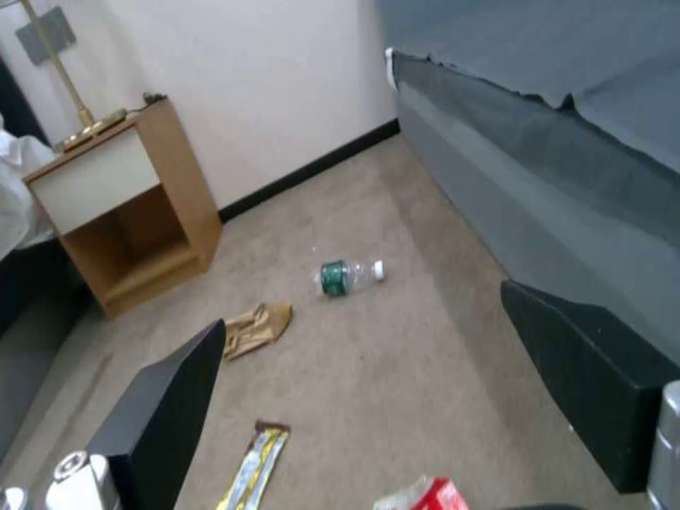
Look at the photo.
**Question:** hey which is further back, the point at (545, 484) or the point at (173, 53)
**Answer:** The point at (173, 53)

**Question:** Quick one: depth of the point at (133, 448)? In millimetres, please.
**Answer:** 73 mm

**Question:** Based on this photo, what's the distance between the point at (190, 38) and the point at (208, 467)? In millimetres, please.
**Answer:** 1109 mm

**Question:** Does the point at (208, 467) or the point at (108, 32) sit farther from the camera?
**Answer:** The point at (108, 32)

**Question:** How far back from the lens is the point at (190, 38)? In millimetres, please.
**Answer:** 1246 mm

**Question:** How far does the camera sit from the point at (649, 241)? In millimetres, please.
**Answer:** 263 mm

